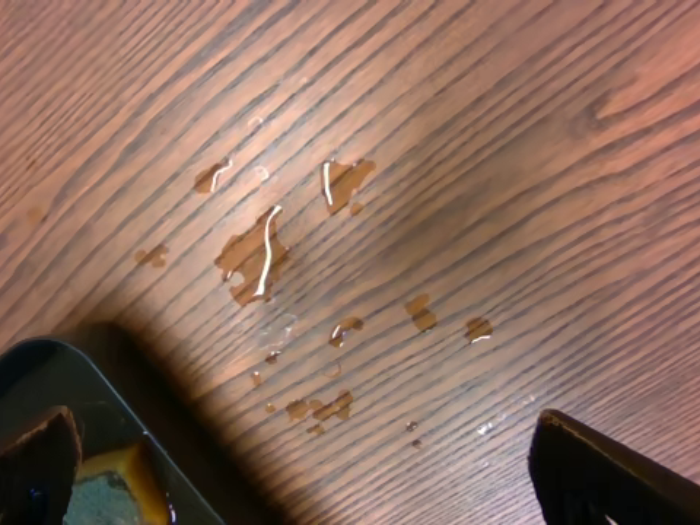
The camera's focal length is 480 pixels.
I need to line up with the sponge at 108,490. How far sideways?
Left by 8.7 cm.
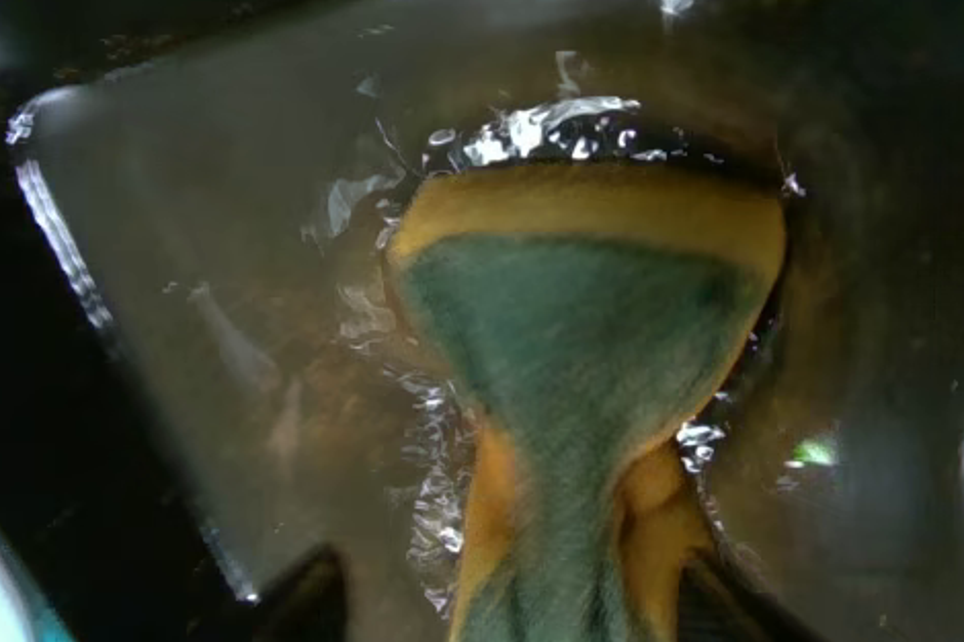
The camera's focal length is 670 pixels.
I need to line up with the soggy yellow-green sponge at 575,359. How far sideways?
Right by 0.9 cm.
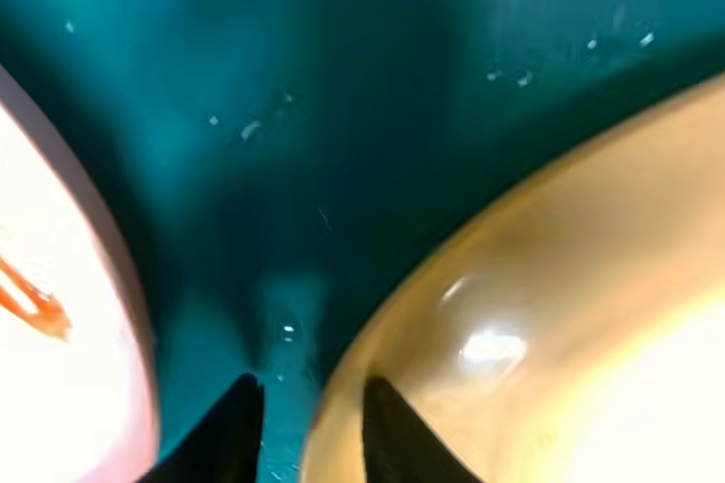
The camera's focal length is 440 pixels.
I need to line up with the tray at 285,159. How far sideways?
Left by 0.4 cm.
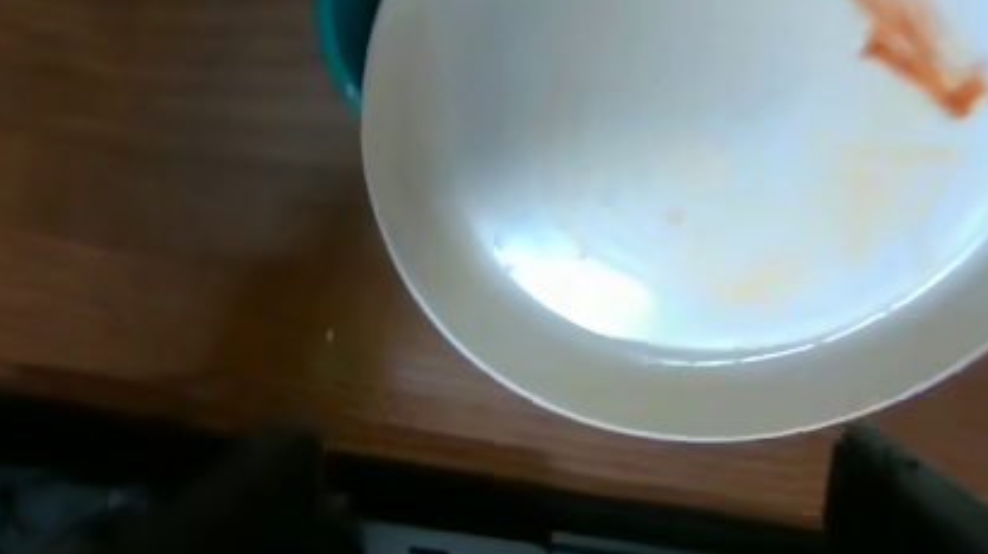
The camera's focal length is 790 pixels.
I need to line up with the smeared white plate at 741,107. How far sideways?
Right by 4.2 cm.
